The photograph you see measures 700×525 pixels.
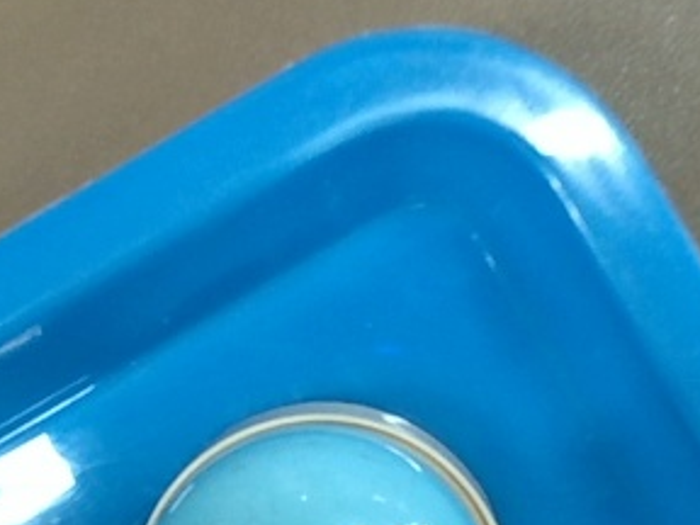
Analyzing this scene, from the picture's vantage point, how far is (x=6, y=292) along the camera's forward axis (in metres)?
0.144

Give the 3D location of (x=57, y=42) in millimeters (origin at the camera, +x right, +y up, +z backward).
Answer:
(-56, 42, -181)

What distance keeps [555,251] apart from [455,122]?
27mm

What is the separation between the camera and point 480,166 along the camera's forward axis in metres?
0.152

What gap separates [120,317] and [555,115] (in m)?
0.077

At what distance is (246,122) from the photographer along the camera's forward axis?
14.3 cm

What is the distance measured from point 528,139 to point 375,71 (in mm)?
25

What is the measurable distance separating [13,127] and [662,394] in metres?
0.127

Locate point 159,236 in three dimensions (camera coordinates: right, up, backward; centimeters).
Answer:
(-2.9, 0.4, -14.3)

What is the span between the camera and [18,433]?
6.83 inches

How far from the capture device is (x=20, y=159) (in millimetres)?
180

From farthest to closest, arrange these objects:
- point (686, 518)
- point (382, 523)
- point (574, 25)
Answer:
1. point (574, 25)
2. point (686, 518)
3. point (382, 523)

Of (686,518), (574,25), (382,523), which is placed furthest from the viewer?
(574,25)

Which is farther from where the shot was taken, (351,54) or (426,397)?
(426,397)

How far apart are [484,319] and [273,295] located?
0.039 metres

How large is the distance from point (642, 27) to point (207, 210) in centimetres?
8.8

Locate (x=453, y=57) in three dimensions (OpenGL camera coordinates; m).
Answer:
(0.016, 0.031, -0.142)

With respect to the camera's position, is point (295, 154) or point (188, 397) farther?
point (188, 397)

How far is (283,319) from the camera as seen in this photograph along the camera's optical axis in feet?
0.565

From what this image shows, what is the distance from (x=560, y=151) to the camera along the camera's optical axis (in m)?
0.141

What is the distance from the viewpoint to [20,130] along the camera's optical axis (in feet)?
0.593

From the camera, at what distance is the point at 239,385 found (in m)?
0.172
